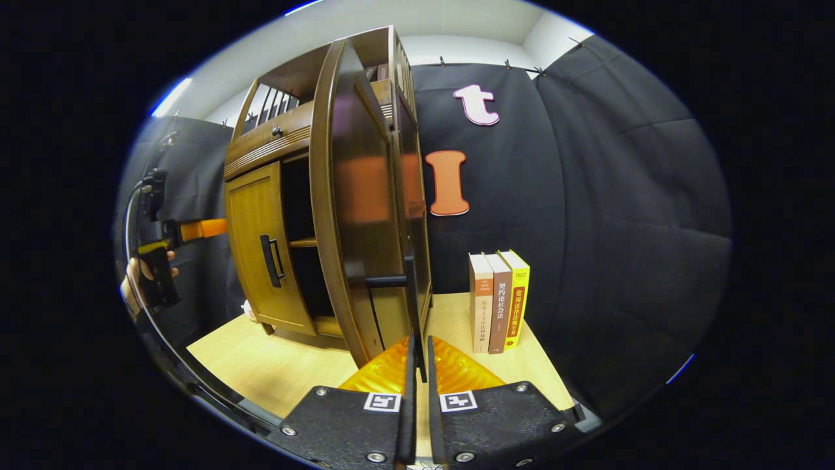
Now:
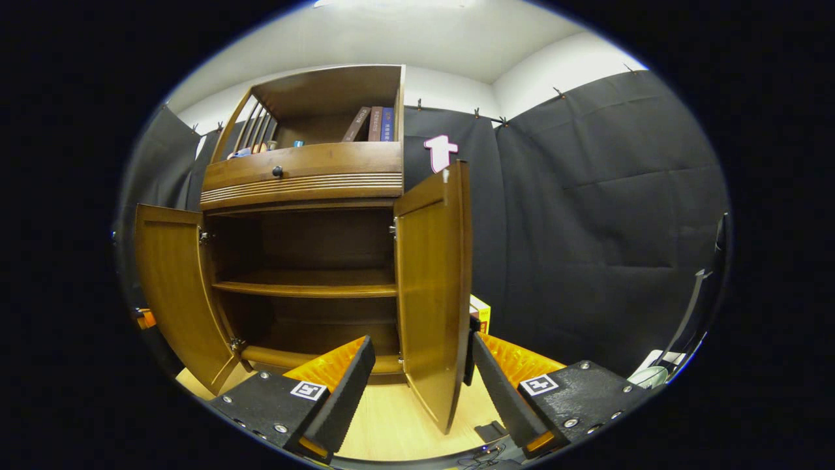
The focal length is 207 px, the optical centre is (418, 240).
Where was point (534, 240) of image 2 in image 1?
[594, 194]
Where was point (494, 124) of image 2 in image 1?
[531, 74]
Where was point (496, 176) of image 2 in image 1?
[543, 123]
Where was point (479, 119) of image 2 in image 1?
[511, 70]
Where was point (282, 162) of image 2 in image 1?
[281, 123]
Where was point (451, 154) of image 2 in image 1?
[487, 101]
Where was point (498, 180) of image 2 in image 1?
[547, 127]
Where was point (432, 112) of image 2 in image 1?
[457, 67]
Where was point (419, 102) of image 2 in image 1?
[441, 59]
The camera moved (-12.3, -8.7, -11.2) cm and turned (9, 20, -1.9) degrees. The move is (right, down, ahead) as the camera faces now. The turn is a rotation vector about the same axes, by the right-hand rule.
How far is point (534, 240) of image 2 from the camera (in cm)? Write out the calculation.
Same point in image 1: (594, 194)
Lens distortion: too large to triangulate
Depth ~ 99.9 cm
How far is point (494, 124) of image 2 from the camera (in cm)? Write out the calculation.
Same point in image 1: (531, 74)
Lens distortion: too large to triangulate
Depth ~ 127.6 cm
